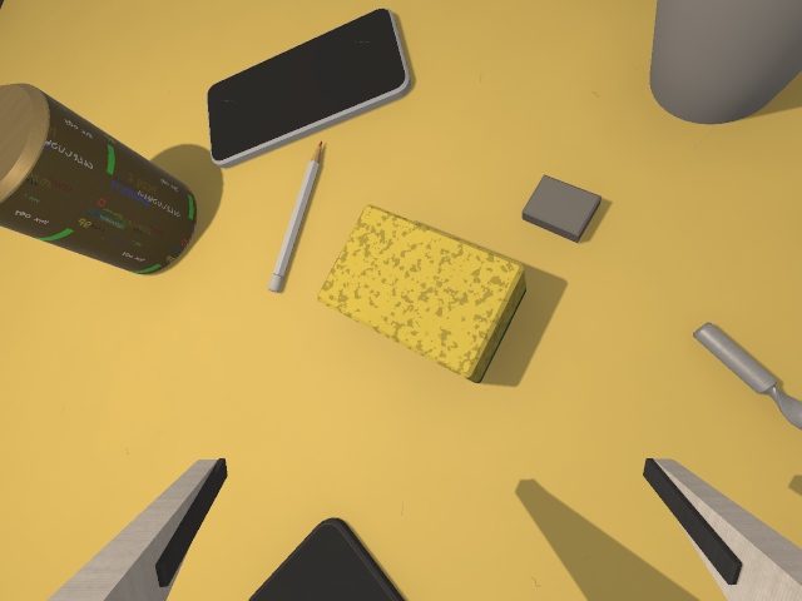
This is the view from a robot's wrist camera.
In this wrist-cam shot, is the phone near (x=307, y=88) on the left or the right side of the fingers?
left

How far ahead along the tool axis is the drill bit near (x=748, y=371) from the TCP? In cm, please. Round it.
approximately 8 cm

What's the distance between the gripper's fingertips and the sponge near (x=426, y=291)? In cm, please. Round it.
approximately 11 cm

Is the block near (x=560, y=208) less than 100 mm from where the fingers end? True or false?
false

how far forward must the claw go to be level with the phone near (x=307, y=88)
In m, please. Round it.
approximately 0.24 m

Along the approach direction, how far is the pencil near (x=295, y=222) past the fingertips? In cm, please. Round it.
approximately 19 cm

